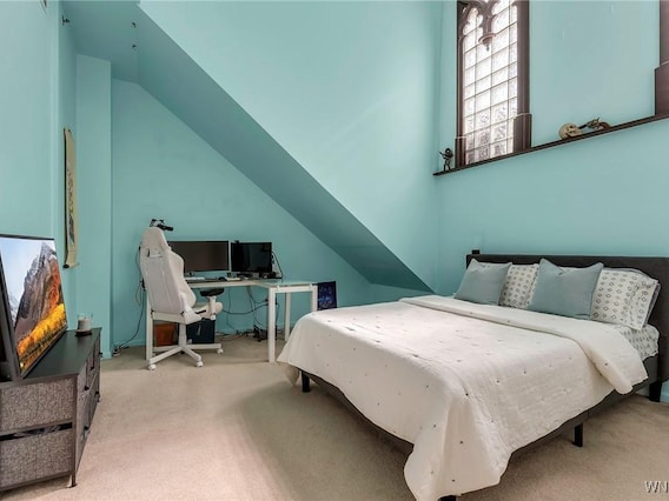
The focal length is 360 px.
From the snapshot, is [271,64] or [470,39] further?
[470,39]

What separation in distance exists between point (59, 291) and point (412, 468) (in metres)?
2.29

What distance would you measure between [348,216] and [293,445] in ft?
7.81

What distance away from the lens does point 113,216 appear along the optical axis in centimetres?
393

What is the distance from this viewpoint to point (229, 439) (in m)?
1.99

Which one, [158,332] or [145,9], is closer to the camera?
[145,9]

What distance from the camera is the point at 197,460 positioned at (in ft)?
5.87

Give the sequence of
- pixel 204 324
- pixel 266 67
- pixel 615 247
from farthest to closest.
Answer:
pixel 204 324 → pixel 266 67 → pixel 615 247

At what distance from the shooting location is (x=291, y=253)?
15.7 ft

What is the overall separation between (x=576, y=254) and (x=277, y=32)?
3246 mm

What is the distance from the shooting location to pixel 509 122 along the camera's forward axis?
3631 mm

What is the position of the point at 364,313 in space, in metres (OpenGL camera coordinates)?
(0.22, -0.47, -2.67)

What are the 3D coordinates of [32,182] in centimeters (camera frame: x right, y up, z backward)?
(-178, 40, -213)

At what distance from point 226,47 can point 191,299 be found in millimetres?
2218

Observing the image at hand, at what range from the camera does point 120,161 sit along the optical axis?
3978 mm

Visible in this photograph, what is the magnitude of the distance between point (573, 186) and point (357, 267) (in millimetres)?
2850

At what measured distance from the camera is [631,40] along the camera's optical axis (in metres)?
2.62

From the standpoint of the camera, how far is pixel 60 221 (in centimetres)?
276

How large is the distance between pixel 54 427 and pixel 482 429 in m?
1.79

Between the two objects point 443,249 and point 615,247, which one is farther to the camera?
point 443,249

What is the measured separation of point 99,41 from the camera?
325cm

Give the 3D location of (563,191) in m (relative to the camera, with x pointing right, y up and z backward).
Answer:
(1.94, 0.50, -3.02)

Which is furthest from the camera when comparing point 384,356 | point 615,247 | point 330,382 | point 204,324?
point 204,324
